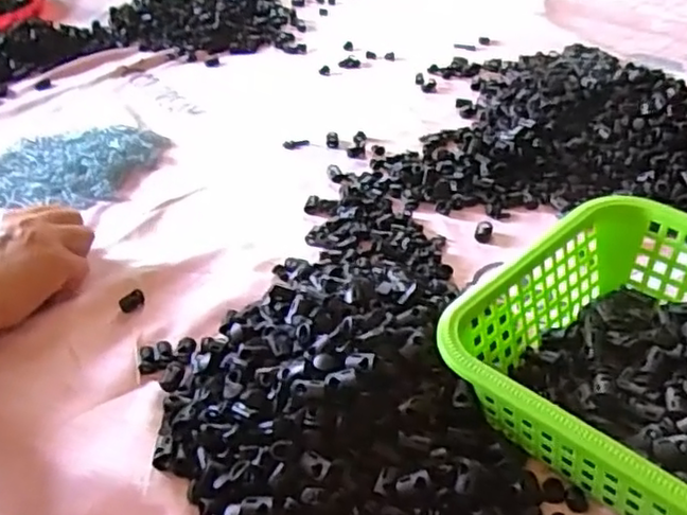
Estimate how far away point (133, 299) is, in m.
0.552
